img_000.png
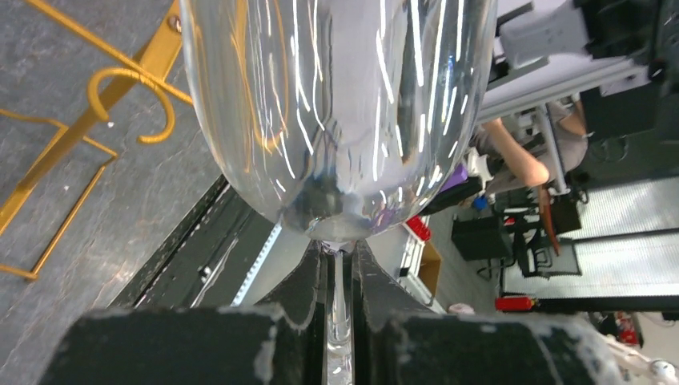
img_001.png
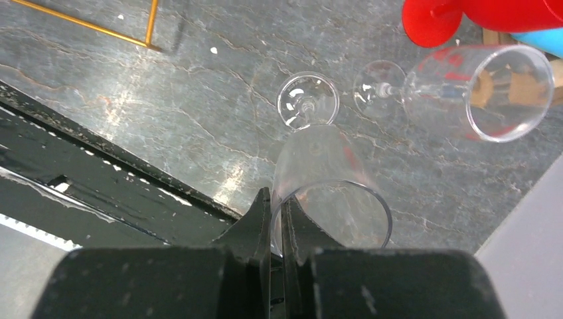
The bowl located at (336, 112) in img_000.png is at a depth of 7.9 centimetres.
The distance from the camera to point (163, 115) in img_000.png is 50.4 centimetres.
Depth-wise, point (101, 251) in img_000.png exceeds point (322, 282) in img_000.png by 31.8 centimetres.
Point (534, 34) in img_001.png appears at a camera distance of 30.1 centimetres.
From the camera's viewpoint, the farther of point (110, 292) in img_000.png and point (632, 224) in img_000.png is point (632, 224) in img_000.png.
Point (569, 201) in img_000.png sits 319.9 centimetres from the camera.
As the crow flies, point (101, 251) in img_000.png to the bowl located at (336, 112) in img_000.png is 44.6 centimetres.
